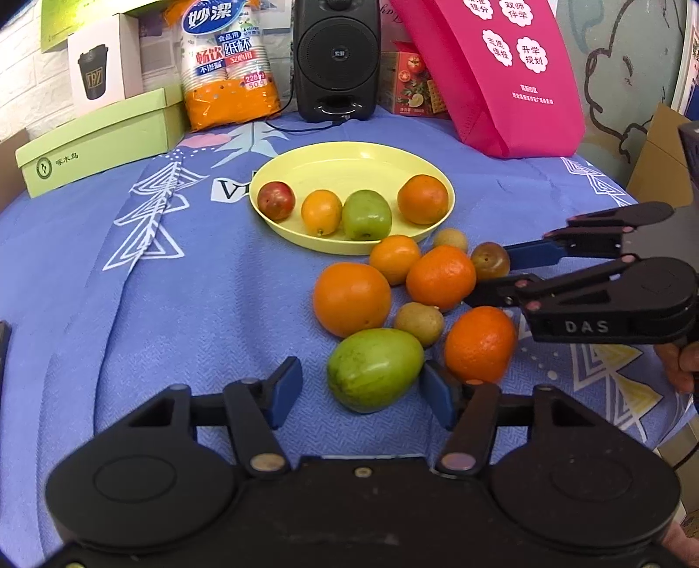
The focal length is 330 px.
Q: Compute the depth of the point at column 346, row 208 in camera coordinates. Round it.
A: 23 cm
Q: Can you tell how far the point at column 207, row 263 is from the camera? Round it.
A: 22 cm
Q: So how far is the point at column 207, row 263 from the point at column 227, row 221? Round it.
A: 5 cm
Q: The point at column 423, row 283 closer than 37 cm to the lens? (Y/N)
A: Y
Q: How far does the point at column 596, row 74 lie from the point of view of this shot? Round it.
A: 61 cm
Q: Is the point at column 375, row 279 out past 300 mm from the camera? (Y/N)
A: N
